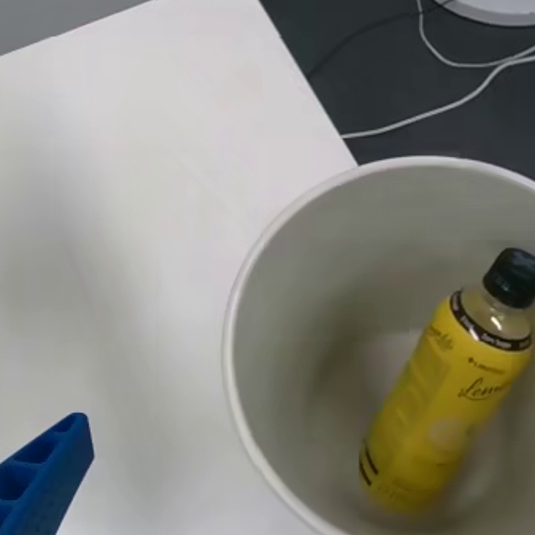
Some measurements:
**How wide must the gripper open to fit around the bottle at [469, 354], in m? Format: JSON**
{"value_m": 0.059}

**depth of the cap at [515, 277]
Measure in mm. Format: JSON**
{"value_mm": 351}

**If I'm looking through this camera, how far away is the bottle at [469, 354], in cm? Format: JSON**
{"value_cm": 35.7}

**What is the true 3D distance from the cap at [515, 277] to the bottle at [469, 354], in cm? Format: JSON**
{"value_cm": 5.1}

